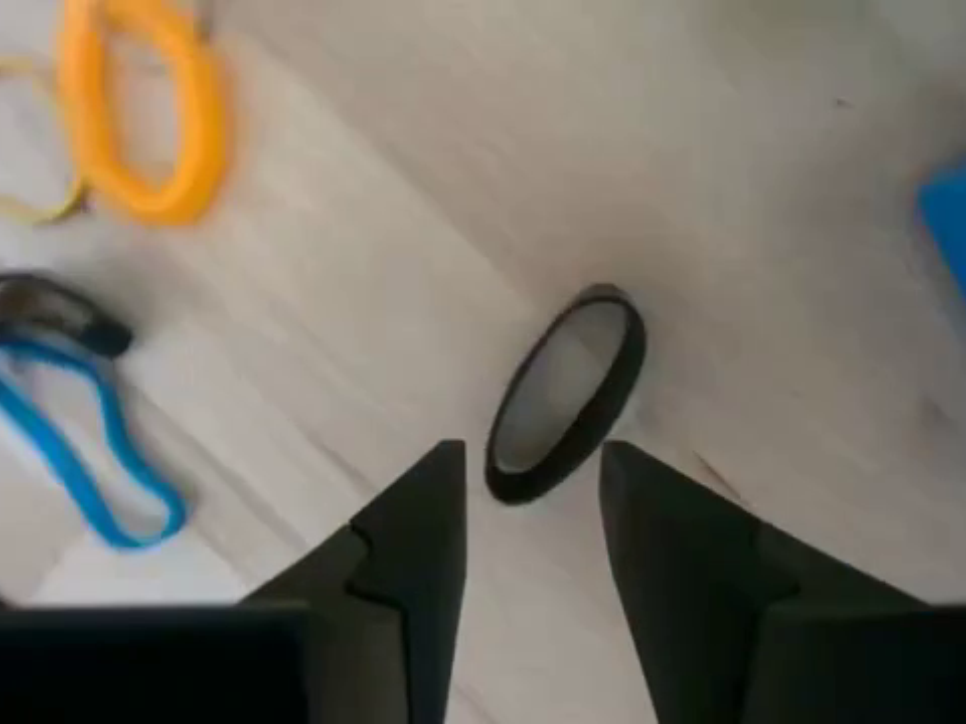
TCP approach distance the dark clip at pixel [13, 314] - 7 centimetres
the dark clip at pixel [13, 314] lateral offset from the jaws - Left: 13 centimetres
